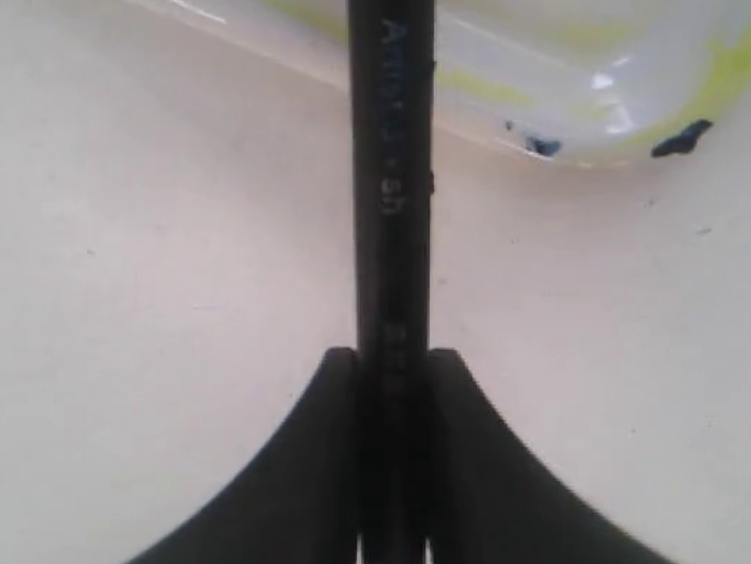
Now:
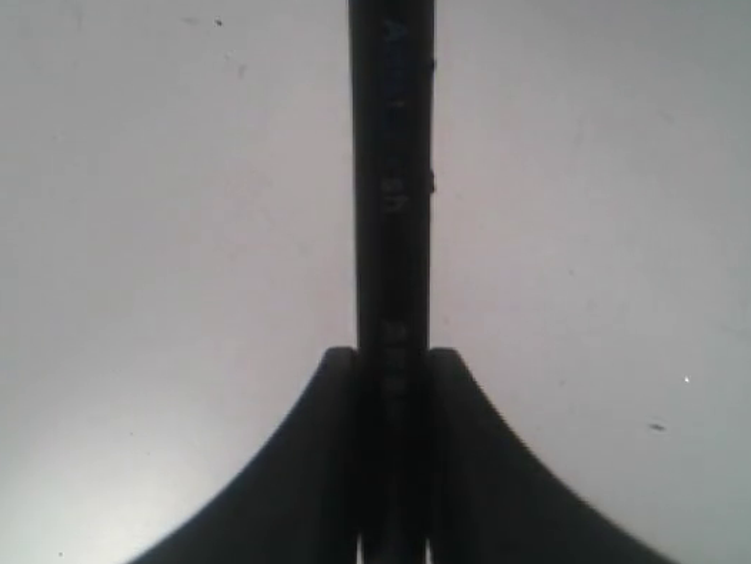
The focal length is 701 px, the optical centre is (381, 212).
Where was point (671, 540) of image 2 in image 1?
out of view
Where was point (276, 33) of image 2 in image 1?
out of view
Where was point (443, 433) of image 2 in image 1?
on the gripper
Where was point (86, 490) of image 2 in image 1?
out of view
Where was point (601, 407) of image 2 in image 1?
out of view
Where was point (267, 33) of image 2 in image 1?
out of view
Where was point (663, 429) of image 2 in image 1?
out of view
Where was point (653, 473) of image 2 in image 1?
out of view
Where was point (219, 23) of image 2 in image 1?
out of view
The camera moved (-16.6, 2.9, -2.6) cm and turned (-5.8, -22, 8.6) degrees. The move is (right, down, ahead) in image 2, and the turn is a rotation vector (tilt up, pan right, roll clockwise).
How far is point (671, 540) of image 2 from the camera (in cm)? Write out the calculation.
Same point in image 1: out of view, so can't triangulate
Depth by eye ≈ 26.1 cm
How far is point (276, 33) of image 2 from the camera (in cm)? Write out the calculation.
Same point in image 1: out of view, so can't triangulate
Depth by eye ≈ 20.6 cm
